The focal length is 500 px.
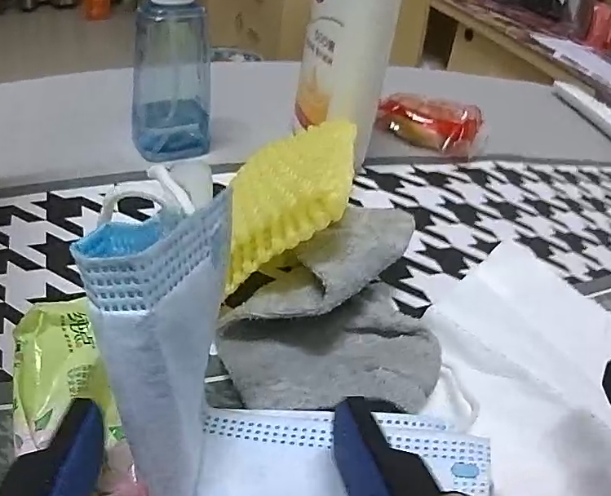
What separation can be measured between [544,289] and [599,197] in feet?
0.547

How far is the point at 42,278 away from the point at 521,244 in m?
0.254

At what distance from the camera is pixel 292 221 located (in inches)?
6.39

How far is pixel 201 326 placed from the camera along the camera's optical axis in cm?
11.2

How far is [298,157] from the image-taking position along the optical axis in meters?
0.205

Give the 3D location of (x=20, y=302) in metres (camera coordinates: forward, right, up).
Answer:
(0.180, -0.115, -0.021)

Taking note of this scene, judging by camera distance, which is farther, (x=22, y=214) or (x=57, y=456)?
(x=22, y=214)

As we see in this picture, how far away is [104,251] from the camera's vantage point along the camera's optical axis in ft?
0.310

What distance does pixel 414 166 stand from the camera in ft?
1.045

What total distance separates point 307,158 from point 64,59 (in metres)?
2.517

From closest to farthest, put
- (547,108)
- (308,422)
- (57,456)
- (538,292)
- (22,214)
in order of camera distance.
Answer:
1. (57,456)
2. (308,422)
3. (22,214)
4. (538,292)
5. (547,108)

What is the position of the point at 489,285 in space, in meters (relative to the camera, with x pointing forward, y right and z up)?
(0.241, 0.093, -0.018)

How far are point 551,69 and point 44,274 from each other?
2.615 ft

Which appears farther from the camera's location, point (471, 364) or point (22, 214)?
point (22, 214)

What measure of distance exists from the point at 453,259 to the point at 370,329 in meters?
0.086

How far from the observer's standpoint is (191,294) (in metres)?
0.105

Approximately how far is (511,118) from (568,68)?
0.395 metres

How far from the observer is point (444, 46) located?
100.6 centimetres

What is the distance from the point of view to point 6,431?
0.452 ft

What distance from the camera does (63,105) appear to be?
305mm

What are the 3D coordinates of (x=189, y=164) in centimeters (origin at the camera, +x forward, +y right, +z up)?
(25.9, -6.1, 4.5)

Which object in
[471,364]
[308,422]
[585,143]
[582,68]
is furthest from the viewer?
[582,68]
